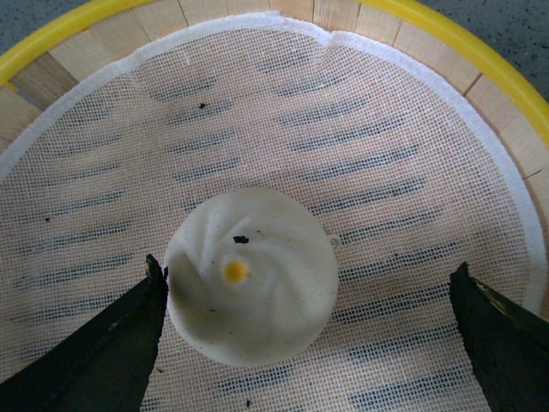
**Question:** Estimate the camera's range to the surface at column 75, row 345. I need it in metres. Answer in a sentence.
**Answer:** The image puts the surface at column 75, row 345 at a depth of 0.067m.

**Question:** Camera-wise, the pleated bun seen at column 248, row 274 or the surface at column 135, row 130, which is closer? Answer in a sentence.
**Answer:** Between the pleated bun seen at column 248, row 274 and the surface at column 135, row 130, the one closer to the camera is the pleated bun seen at column 248, row 274.

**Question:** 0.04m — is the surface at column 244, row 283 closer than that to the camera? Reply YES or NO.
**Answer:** NO

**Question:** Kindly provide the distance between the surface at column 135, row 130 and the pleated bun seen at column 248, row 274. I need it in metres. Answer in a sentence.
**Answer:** In the real scene, the surface at column 135, row 130 and the pleated bun seen at column 248, row 274 are separated by 0.091m, point to point.

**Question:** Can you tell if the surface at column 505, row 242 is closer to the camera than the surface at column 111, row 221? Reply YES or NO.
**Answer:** YES

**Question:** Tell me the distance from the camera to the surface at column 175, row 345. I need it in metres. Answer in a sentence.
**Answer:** The distance between the lens and the surface at column 175, row 345 is 0.120m.

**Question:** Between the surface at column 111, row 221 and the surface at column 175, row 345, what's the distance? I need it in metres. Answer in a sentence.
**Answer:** From the surface at column 111, row 221 to the surface at column 175, row 345 it is 0.055m.

